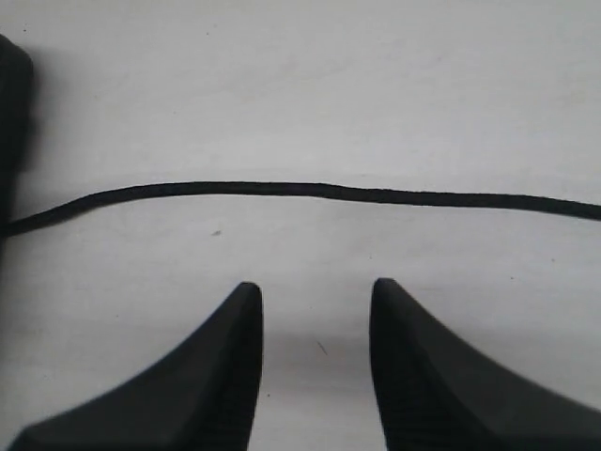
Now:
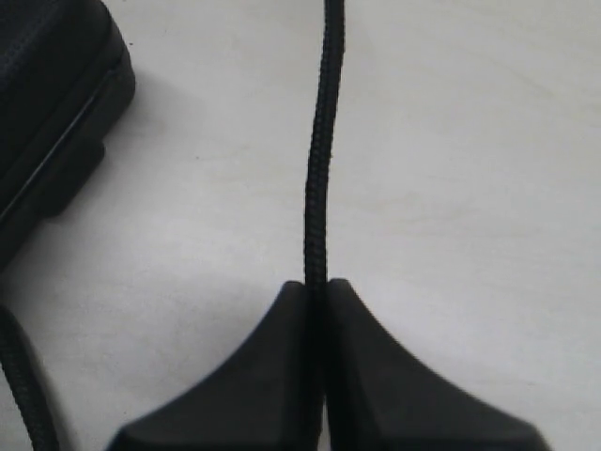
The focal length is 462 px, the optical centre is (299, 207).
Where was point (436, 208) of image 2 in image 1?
[267, 74]
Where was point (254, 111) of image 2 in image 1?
[119, 49]
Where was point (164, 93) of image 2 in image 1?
[55, 60]
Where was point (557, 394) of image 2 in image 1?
[378, 179]
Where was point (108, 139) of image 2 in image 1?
[32, 107]
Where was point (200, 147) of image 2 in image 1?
[91, 90]
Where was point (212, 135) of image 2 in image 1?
[97, 78]
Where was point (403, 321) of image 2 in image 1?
[261, 165]
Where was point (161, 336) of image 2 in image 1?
[108, 224]
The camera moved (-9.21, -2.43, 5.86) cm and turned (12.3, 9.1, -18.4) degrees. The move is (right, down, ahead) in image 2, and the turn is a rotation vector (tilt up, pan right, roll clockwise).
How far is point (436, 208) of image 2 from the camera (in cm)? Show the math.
In image 1: (267, 74)
Lens distortion: small
With the camera's turn undone = (267, 74) rotated by (-12.3, -9.1, 18.4) degrees = (223, 159)
Shift in x = 223 - 436 = -213 px
Pixels from centre = 223 - 299 = -76 px
Depth = (focal length · move right - pixels from centre · move ahead) / shift = (462 · (-9.21) - (-76) · 5.86) / (-213) = (-4255.02 - (-445.36)) / (-213) = -3809.66 / (-213) = 17.9 cm
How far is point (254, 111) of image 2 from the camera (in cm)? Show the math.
In image 1: (119, 49)
Lens distortion: small
With the camera's turn undone = (119, 49) rotated by (-12.3, -9.1, 18.4) degrees = (90, 86)
Shift in x = 90 - 254 = -164 px
Pixels from centre = 90 - 299 = -209 px
Depth = (focal length · move right - pixels from centre · move ahead) / shift = (462 · (-9.21) - (-209) · 5.86) / (-164) = (-4255.02 - (-1224.74)) / (-164) = -3030.28 / (-164) = 18.5 cm
